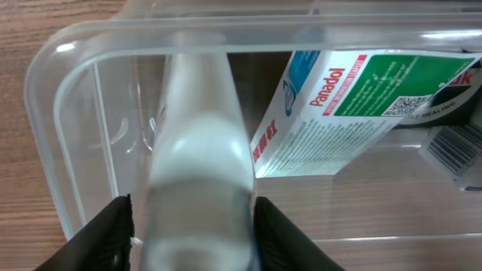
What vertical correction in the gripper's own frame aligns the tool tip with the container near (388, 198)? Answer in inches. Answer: You'd move 4.3 in down.
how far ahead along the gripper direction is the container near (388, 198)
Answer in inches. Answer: Roughly 4.8 in.
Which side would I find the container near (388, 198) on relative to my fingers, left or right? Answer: Looks like right.
